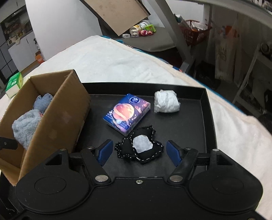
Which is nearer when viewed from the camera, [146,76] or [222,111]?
[222,111]

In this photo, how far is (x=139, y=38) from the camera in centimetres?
58.5

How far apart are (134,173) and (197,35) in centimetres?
53.4

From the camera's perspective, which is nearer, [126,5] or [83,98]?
[83,98]

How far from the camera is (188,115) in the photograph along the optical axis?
219 mm

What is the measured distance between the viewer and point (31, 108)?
21.4cm

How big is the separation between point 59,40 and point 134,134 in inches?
61.94

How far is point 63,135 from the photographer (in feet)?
0.53

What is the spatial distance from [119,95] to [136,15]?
27.80 inches

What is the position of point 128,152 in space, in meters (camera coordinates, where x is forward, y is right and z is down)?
(0.177, -0.016, 0.059)

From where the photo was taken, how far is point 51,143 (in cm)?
13.7

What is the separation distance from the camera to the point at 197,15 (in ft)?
1.67

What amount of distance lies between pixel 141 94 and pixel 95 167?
0.658 ft

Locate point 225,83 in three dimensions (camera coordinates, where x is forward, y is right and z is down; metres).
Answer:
(0.527, 0.438, -0.143)

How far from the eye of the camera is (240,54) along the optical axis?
357 mm

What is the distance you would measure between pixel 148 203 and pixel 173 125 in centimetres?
17.8

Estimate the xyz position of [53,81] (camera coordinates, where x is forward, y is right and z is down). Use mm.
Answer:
(201, -168, -59)

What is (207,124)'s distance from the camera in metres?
0.19

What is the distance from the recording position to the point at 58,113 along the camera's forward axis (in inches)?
5.95

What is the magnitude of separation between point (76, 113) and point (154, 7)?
37.9 cm

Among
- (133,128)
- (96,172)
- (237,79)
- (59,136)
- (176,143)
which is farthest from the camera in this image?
(237,79)

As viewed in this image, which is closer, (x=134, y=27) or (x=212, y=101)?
(x=212, y=101)

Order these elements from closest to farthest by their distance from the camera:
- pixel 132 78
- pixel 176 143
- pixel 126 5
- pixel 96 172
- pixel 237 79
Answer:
1. pixel 96 172
2. pixel 176 143
3. pixel 132 78
4. pixel 237 79
5. pixel 126 5
